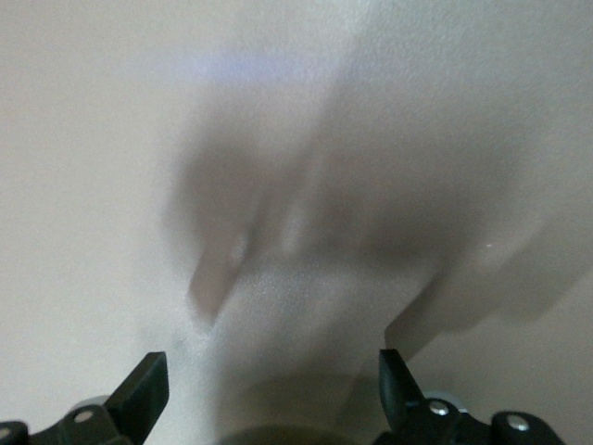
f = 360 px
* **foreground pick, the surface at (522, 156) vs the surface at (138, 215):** The surface at (522, 156)
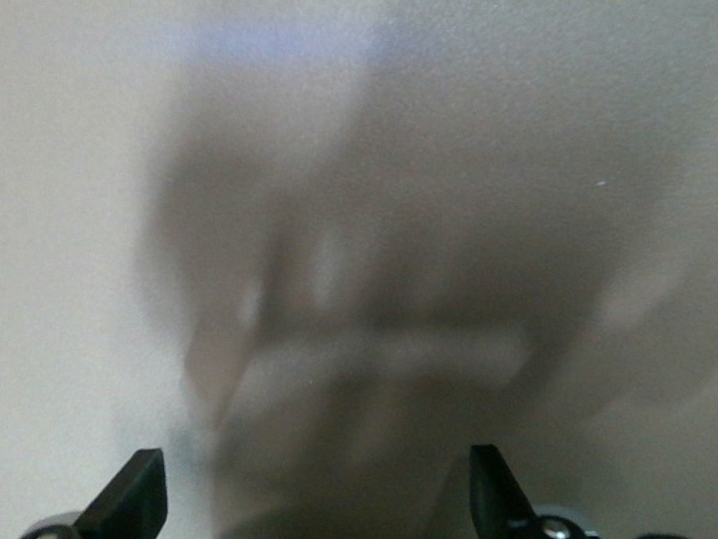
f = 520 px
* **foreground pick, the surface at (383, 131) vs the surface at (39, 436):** The surface at (383, 131)
